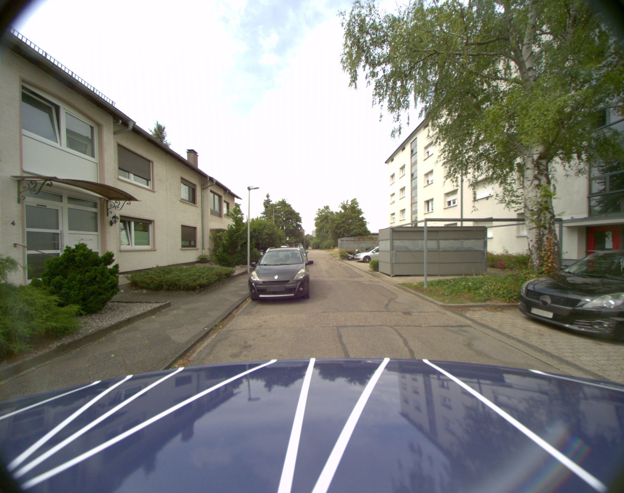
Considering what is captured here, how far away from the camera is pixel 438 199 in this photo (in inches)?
793

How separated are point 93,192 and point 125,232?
270 centimetres

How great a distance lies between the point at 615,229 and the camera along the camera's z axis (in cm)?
884

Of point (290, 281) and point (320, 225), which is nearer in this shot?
point (290, 281)

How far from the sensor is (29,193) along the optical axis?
5325mm

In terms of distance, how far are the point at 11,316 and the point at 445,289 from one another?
29.2 feet

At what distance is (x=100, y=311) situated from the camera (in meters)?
4.05

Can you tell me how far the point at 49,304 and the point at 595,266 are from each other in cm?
1011

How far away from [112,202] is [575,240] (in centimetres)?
1851

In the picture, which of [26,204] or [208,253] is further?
[208,253]

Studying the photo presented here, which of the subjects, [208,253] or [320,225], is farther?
[320,225]

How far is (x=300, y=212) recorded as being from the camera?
49.4 m

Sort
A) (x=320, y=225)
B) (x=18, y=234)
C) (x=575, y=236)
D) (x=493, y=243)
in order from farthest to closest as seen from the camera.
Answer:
(x=320, y=225) > (x=493, y=243) > (x=575, y=236) > (x=18, y=234)

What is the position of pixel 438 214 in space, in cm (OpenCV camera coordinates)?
(1157, -322, 2023)

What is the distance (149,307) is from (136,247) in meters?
5.55

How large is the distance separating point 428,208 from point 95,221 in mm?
24712

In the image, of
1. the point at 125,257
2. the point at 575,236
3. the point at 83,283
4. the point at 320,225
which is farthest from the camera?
the point at 320,225

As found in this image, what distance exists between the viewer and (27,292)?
348cm

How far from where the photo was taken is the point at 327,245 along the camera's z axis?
45426 mm

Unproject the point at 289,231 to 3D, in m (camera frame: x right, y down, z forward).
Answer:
(-4.86, -3.62, 45.85)

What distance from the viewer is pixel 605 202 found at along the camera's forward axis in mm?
9822

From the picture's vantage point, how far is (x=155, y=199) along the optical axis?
10495 mm

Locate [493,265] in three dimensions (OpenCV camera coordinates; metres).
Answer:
(10.18, 0.92, 12.36)
